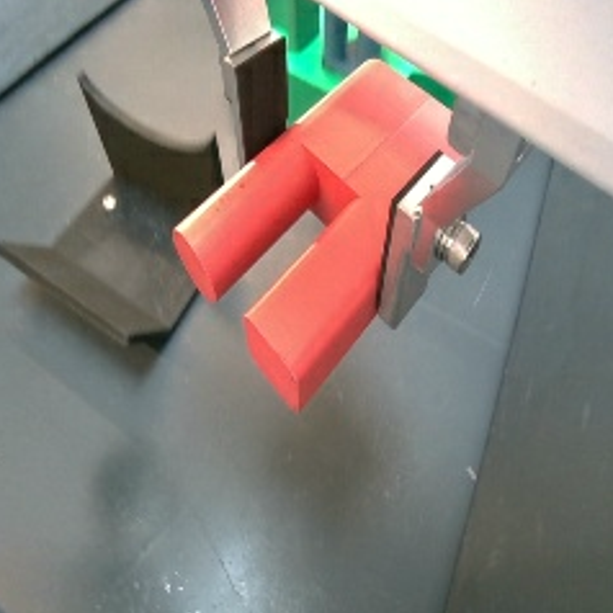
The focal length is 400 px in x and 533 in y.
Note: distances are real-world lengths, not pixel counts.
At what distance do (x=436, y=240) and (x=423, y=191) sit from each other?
0.011m

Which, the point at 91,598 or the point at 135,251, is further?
the point at 135,251

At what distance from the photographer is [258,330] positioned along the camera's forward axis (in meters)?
0.124

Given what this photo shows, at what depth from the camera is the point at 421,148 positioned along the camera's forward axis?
0.503 feet

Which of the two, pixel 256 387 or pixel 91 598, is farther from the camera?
pixel 256 387

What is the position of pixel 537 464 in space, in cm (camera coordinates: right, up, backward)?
(11.9, -6.1, -20.6)

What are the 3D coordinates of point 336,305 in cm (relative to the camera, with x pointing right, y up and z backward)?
(0.9, 0.0, -12.7)

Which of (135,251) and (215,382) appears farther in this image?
(135,251)

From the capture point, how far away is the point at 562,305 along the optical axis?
25.1 centimetres

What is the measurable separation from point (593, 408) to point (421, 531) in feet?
0.330

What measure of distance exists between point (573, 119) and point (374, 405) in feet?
0.686

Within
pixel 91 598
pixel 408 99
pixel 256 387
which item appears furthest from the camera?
pixel 256 387

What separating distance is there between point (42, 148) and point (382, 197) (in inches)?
14.16

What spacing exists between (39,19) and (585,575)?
0.567 metres

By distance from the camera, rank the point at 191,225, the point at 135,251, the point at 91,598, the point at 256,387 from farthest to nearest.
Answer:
the point at 135,251 > the point at 256,387 > the point at 91,598 > the point at 191,225

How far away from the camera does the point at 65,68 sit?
16.62 inches

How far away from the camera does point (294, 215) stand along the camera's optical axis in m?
0.158

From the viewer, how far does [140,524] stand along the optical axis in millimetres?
226

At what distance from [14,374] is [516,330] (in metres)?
0.337

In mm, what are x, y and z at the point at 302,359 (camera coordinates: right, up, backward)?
(-1, -12, -121)

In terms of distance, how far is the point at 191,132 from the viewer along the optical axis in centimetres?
37.4

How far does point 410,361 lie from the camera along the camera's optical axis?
10.56 inches

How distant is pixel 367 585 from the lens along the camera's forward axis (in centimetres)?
21.1
